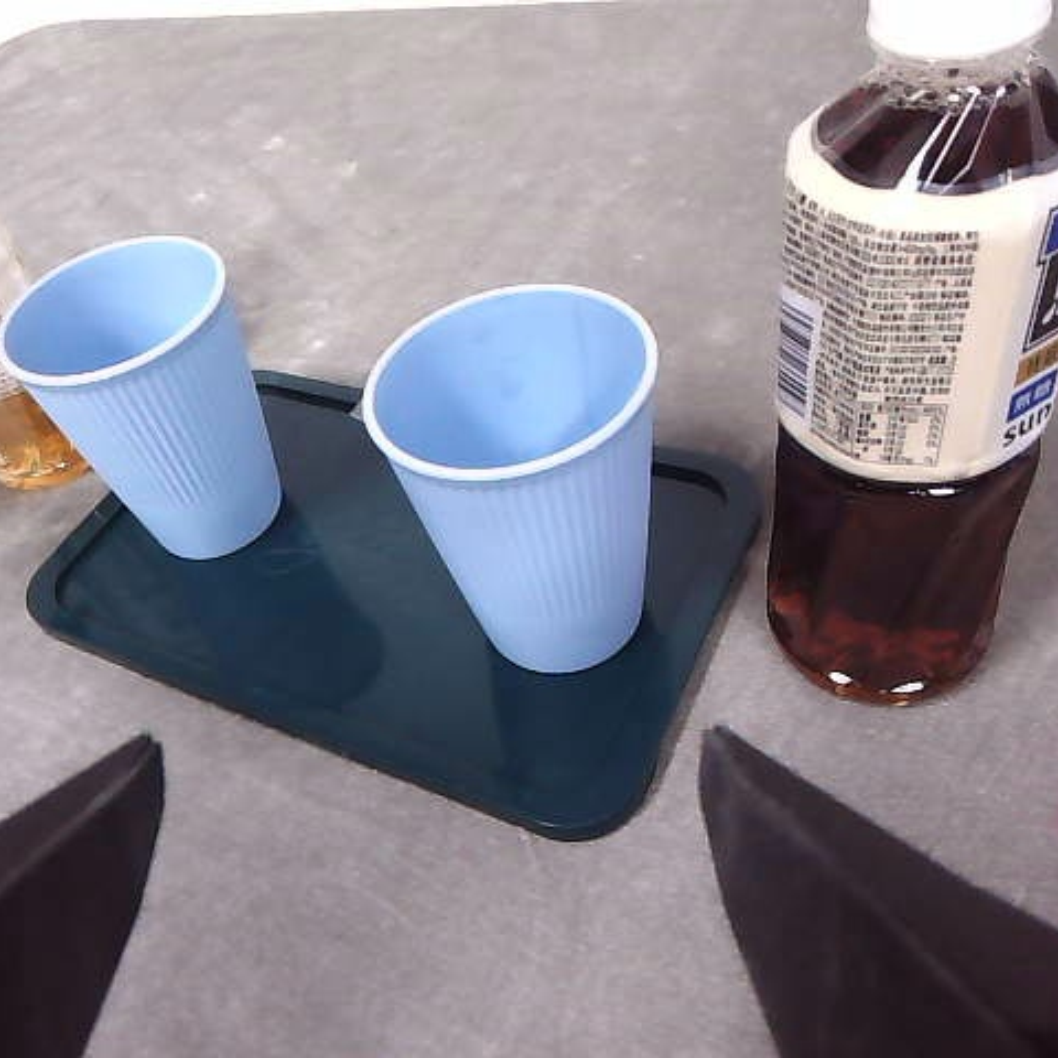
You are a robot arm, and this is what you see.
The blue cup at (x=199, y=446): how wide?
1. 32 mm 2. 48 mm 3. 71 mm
3. 71 mm
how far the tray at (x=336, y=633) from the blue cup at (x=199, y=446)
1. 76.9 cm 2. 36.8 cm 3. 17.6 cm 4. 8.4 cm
4. 8.4 cm
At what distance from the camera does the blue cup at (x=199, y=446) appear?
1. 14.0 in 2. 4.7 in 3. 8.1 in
1. 14.0 in
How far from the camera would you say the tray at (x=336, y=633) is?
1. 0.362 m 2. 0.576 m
1. 0.362 m
